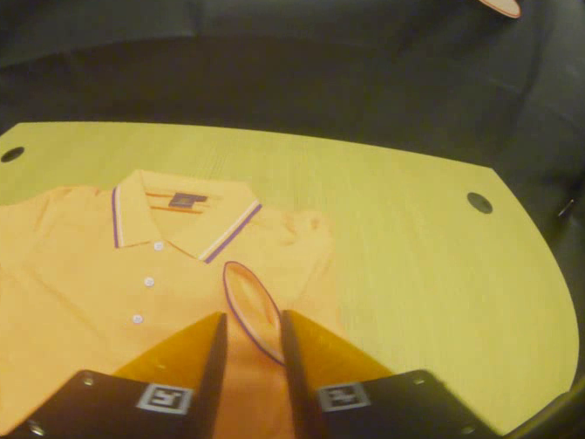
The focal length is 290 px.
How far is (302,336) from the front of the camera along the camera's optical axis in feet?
0.410

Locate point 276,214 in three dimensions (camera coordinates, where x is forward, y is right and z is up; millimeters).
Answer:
(303, -17, 6)

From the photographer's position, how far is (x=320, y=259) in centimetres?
25.3

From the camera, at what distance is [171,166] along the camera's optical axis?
34.9 centimetres

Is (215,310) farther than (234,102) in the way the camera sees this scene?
No

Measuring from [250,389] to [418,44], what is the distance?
54.2 centimetres

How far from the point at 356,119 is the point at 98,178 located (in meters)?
0.419

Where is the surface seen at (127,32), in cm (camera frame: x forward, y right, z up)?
(29.0, -25.4, 33.9)

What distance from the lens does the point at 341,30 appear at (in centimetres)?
32.4

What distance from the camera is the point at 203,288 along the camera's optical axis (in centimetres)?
22.5

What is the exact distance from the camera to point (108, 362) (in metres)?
0.155

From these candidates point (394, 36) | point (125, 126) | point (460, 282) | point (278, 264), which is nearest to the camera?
point (278, 264)

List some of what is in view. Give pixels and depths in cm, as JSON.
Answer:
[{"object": "wall", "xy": [261, 51], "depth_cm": 34.6}, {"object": "folded sleeve", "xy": [252, 303], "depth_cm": 21.6}, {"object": "table", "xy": [444, 286], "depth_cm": 27.2}, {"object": "shirt", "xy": [113, 286], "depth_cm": 20.4}]

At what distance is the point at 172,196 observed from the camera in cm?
29.4

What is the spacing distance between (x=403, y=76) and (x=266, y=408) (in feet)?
1.690

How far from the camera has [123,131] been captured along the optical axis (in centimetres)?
39.8

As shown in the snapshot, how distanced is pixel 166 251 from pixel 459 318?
311 mm
